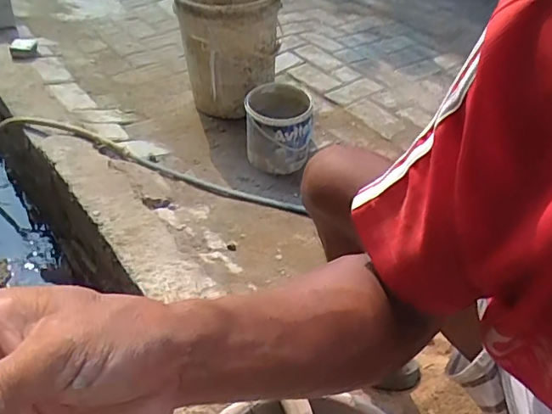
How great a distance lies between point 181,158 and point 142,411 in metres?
1.238

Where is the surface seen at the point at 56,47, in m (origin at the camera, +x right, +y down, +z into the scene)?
(-0.759, -0.554, 1.825)

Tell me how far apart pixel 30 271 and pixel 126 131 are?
18.79 inches

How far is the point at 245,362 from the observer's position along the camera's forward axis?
0.923 ft

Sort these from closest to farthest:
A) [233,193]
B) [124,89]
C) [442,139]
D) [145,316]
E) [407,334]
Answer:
1. [145,316]
2. [442,139]
3. [407,334]
4. [233,193]
5. [124,89]

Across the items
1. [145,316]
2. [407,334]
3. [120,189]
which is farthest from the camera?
[120,189]

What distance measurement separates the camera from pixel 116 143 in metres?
1.401

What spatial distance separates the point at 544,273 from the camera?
26.8cm

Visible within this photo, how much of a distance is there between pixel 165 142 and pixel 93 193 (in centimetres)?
31.7

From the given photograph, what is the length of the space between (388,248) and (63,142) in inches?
46.69

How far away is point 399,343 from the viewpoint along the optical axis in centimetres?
38.8

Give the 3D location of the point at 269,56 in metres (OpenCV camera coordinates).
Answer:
(-0.018, -0.428, 1.499)

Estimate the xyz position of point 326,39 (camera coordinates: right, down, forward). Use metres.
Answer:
(0.187, -0.622, 1.957)

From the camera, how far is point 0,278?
1.470 m

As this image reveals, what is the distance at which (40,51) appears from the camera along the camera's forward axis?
178.5 cm

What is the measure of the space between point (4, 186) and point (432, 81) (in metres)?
1.459

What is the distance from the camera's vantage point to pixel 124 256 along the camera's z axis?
1061 millimetres

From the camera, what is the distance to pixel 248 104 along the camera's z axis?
1358 millimetres

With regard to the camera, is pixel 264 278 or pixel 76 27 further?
pixel 76 27

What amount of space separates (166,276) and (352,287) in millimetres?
692

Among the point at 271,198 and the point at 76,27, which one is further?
the point at 76,27

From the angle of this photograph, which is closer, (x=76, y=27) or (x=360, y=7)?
(x=76, y=27)

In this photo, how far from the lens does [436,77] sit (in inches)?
69.70
